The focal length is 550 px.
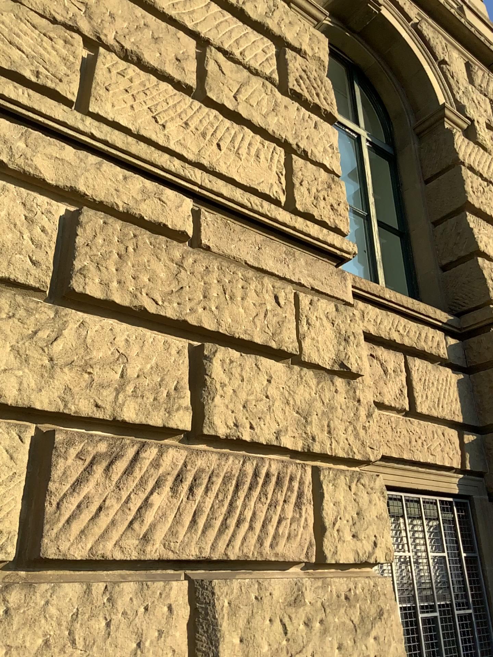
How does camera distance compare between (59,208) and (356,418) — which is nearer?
(59,208)

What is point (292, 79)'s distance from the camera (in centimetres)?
394

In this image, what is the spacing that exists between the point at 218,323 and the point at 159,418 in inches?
23.8

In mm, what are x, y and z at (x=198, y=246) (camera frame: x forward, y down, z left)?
(2773, -382, 242)

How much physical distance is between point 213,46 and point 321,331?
195 centimetres

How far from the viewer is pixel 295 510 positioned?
2.47 meters

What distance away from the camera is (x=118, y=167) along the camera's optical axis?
8.62 feet

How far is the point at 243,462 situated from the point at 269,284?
100cm

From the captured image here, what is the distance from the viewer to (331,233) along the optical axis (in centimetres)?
353

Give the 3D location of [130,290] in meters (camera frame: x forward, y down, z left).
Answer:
(2.40, -0.14, 0.50)

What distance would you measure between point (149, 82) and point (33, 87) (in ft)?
2.30

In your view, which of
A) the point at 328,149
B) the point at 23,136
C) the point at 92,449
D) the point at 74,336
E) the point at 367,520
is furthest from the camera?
the point at 328,149

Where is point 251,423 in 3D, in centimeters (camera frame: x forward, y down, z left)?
(254, 47, -3)

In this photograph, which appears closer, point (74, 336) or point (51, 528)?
point (51, 528)

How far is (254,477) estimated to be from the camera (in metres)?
2.40

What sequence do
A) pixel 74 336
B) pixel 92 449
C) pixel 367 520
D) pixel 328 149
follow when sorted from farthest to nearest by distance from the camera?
pixel 328 149, pixel 367 520, pixel 74 336, pixel 92 449

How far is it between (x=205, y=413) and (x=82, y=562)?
2.51ft

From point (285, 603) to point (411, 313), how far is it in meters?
2.61

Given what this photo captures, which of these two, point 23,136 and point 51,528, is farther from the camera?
point 23,136

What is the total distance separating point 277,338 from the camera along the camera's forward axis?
2859 mm

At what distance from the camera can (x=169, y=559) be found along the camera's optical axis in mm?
2104

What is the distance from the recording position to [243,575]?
87.1 inches

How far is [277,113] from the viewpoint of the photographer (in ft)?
12.1
